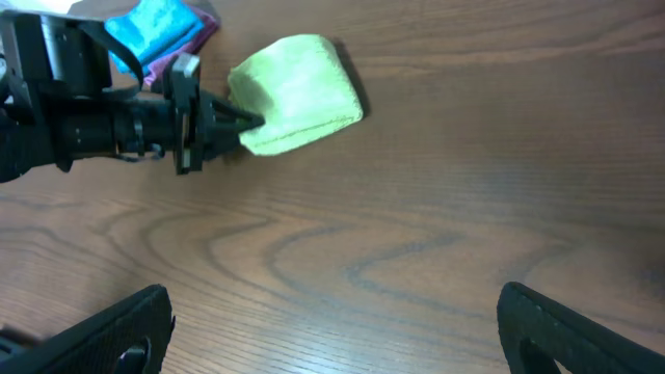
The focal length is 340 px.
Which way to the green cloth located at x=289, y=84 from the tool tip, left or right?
That's left.
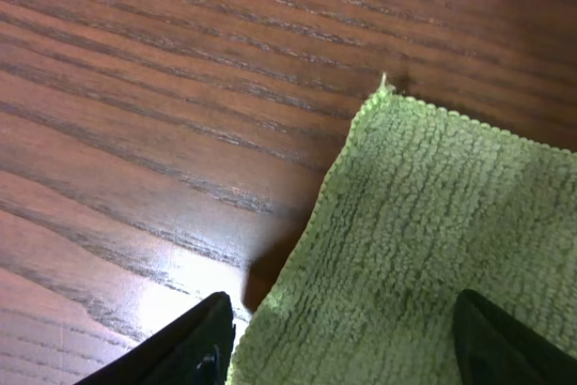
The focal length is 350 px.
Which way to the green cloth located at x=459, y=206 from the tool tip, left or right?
That's right.
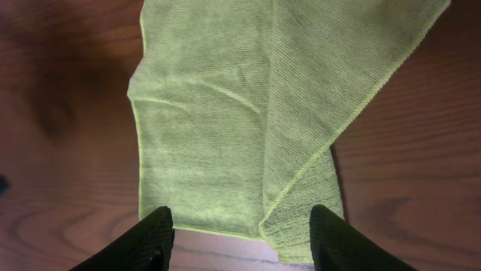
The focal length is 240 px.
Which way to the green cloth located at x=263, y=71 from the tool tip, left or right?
That's right.
